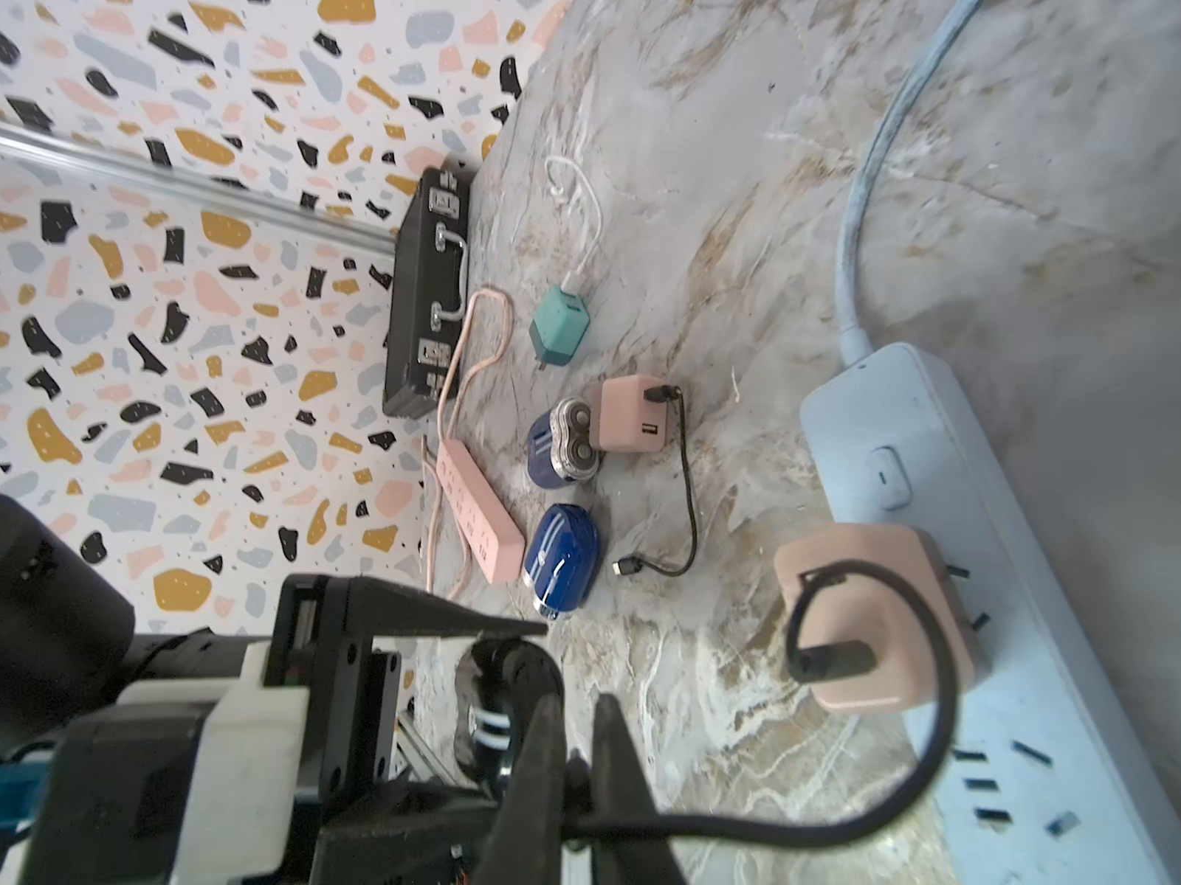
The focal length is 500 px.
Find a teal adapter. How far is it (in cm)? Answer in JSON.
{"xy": [562, 318], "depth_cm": 36.9}
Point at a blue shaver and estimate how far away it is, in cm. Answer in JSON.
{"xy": [562, 554], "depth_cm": 32.8}
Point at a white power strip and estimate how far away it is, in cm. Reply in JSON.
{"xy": [1054, 806], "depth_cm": 11.7}
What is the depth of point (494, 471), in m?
0.523
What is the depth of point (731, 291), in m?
0.257
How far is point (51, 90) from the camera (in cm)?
59.3
